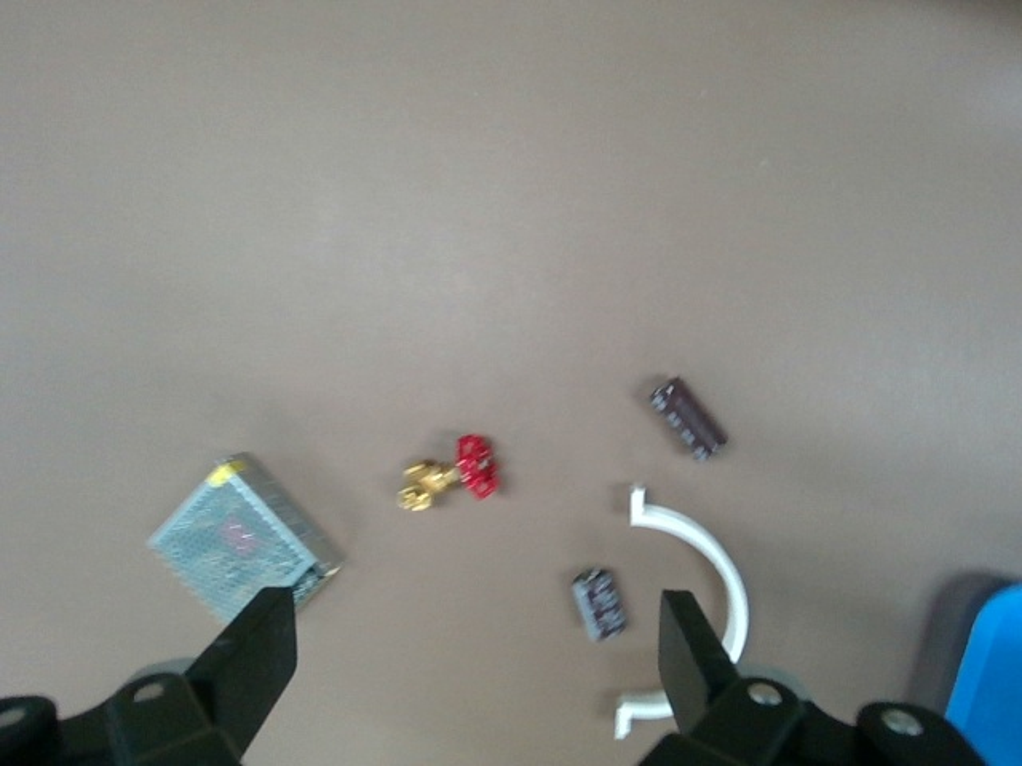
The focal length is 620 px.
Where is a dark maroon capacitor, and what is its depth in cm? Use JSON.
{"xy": [673, 399], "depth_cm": 45.8}
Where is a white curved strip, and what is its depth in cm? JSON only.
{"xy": [641, 706], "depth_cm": 48.2}
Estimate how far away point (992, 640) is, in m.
0.462
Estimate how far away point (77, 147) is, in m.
0.530
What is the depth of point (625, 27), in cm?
46.8
